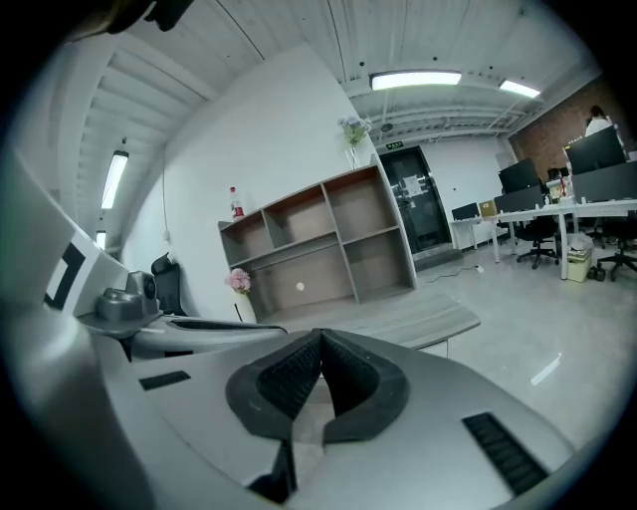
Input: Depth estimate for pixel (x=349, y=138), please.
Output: Around 0.616 meters.
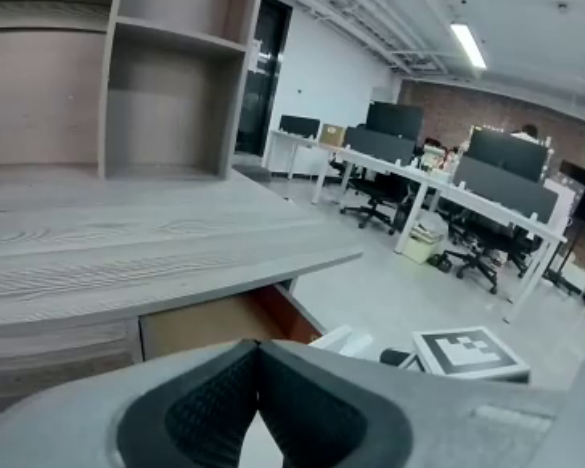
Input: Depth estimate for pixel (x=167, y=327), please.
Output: Around 0.273 meters.
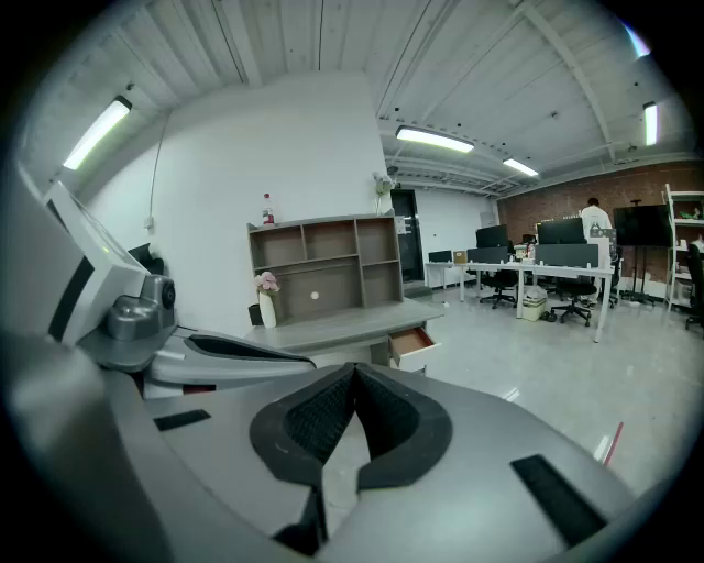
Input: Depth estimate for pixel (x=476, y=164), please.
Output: Around 2.718 meters.
